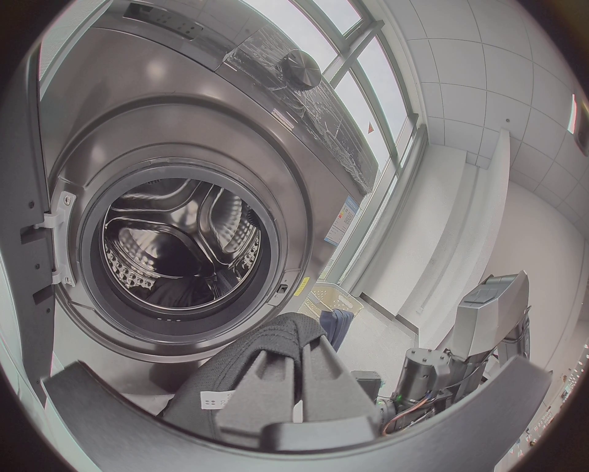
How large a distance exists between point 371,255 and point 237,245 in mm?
1878

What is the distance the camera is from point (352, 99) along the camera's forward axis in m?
1.071

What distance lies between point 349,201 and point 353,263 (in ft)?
6.302

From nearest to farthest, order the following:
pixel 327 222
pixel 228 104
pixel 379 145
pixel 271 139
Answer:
pixel 228 104
pixel 271 139
pixel 327 222
pixel 379 145

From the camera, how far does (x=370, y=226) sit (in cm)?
194.6

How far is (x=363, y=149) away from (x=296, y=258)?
0.870 ft

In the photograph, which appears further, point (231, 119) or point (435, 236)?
point (435, 236)

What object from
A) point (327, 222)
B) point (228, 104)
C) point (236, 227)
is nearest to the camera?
point (228, 104)

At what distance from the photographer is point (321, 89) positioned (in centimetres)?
18.4

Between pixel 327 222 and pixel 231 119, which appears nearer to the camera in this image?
pixel 231 119

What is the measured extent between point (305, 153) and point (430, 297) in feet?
8.754

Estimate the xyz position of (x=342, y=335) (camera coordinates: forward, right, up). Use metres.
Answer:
(0.578, 0.199, -0.413)

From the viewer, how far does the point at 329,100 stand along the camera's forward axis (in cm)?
20.0

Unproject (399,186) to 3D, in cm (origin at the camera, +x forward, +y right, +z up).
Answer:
(191.0, 146.7, 67.7)

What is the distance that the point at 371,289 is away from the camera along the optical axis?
2113 millimetres

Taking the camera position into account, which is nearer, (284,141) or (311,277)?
(284,141)

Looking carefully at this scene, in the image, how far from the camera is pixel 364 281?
2.066 meters

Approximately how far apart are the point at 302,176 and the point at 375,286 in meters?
2.330

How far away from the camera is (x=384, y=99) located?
1.280 m

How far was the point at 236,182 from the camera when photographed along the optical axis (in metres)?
0.188

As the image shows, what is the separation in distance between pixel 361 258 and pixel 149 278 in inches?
83.94

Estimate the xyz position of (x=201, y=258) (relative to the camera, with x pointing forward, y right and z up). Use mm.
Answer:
(493, -314, -77)

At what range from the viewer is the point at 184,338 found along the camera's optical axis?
0.764 feet
